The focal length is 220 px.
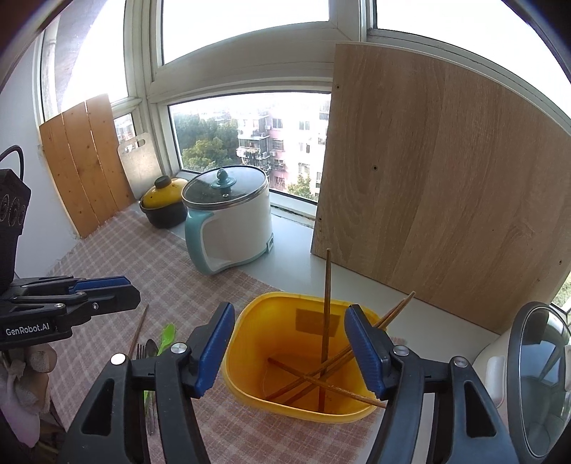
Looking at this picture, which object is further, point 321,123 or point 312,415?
point 321,123

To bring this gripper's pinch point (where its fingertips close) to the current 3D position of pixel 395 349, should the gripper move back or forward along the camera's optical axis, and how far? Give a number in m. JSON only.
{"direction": "back", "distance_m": 0.055}

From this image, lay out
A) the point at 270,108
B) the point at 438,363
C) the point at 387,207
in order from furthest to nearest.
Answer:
the point at 270,108 → the point at 387,207 → the point at 438,363

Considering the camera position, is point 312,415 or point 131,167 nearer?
point 312,415

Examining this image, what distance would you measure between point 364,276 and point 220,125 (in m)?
0.57

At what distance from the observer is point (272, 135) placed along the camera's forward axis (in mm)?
509

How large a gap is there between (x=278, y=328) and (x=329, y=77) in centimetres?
40.3

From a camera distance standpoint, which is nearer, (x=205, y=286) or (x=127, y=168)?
(x=205, y=286)

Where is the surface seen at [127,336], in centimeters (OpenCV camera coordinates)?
(-29.9, 16.5, 30.6)

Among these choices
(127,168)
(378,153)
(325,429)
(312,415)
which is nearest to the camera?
(312,415)

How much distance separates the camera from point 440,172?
0.25 meters

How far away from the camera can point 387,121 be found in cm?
26.1

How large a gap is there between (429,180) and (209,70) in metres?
0.54

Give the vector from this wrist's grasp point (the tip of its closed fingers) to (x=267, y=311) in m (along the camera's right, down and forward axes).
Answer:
(-0.023, 0.031, 0.099)

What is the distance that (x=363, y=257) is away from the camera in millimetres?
398

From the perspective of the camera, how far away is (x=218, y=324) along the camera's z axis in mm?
96

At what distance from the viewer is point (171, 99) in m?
0.53

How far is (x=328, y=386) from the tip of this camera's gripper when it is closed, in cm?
11.3

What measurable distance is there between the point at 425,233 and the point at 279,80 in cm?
39.8

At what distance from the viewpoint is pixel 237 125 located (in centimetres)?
53.8

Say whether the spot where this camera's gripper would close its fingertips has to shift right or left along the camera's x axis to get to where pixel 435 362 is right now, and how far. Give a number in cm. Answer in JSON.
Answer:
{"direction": "right", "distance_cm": 6.1}

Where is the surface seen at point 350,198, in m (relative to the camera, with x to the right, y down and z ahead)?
(0.108, -0.085, 0.357)

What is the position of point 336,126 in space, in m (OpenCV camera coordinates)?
(0.079, -0.196, 0.310)

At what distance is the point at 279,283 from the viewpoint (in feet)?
1.34

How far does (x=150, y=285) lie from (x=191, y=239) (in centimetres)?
17.8

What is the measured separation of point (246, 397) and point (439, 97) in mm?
414

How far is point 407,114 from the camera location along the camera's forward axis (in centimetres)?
23.9
